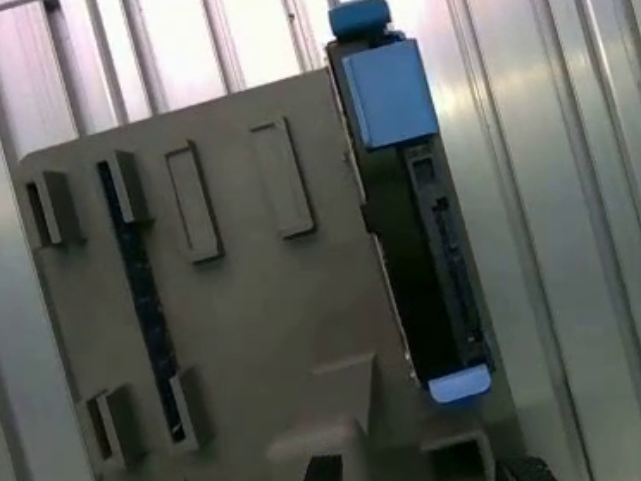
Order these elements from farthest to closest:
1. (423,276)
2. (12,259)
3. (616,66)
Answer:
(12,259), (616,66), (423,276)

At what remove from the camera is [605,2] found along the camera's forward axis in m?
0.330

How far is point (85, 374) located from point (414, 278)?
0.229 meters

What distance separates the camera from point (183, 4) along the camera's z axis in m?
0.351

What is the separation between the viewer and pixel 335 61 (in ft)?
0.609

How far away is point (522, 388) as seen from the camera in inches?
13.38

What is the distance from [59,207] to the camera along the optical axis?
1.107ft

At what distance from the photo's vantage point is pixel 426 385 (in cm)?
18.8

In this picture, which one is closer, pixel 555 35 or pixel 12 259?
pixel 555 35

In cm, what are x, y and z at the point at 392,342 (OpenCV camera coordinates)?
(3.6, 5.0, 33.9)

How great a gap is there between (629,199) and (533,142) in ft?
0.186

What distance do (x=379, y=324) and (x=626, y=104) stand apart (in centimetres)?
16.6

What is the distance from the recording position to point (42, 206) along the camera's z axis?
33.6 centimetres

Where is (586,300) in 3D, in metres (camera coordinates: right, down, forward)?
(0.134, 0.030, 0.336)

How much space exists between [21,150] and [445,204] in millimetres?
257

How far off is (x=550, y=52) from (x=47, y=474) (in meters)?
0.338

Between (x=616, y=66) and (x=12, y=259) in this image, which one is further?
(x=12, y=259)

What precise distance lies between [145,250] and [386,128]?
0.197 m

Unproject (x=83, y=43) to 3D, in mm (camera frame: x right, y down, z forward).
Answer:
(-120, -101, 357)

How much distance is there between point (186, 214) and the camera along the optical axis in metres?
0.338

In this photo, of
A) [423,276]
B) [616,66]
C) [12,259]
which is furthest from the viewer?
[12,259]

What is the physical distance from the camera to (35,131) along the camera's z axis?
1.185ft
